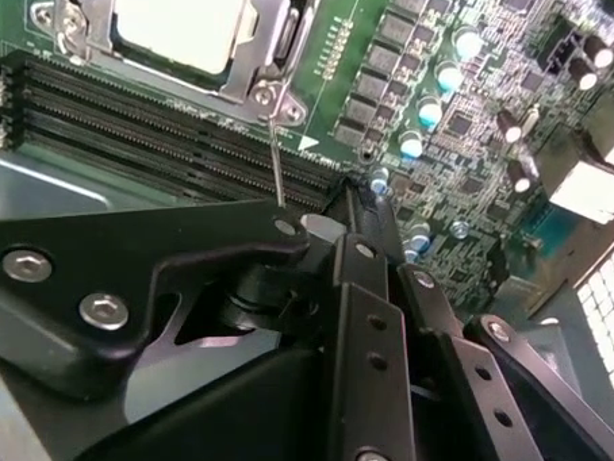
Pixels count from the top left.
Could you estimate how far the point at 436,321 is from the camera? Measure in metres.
Its depth is about 0.112 m.

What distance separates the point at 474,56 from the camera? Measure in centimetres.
It's 18.3 cm away.

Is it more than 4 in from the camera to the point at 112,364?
Nope

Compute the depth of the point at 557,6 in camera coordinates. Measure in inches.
Depth: 6.7 in.

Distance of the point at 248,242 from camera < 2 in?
Nope

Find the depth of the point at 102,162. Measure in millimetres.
226 mm, roughly.

